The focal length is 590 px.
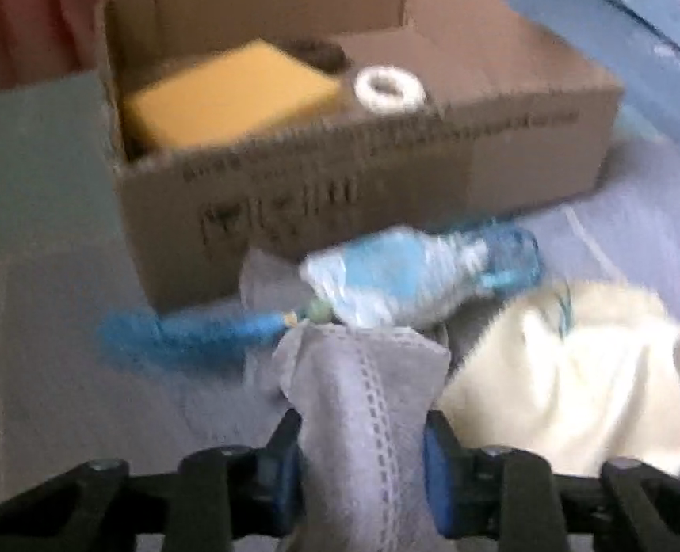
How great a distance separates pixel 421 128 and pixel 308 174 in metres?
0.051

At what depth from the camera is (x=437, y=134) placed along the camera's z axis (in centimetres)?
24.4

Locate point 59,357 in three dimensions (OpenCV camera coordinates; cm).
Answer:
(-12.1, 3.4, 23.1)

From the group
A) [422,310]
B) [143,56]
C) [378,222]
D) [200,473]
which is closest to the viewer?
[200,473]

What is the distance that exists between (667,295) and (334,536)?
237mm

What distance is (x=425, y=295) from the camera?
0.716 feet

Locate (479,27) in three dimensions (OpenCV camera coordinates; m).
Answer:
(0.097, -0.176, 0.381)

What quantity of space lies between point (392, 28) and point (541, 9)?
619mm

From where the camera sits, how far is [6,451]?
19.7 cm

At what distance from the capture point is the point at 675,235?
0.309 meters

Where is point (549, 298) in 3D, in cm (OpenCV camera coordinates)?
(8.9, 1.0, 24.0)

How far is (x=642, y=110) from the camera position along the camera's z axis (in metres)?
0.757

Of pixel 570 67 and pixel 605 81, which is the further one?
pixel 570 67

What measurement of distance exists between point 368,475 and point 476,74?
0.340 m

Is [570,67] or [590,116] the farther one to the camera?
[570,67]

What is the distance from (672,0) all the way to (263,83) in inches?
38.56

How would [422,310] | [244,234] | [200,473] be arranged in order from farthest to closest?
[244,234], [422,310], [200,473]

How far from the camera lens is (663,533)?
0.065 meters

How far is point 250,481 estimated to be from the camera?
0.104 meters

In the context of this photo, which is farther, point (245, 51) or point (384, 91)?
point (384, 91)

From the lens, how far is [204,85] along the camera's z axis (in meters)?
0.297

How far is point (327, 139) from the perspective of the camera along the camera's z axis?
0.737 feet

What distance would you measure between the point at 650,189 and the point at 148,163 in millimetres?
300
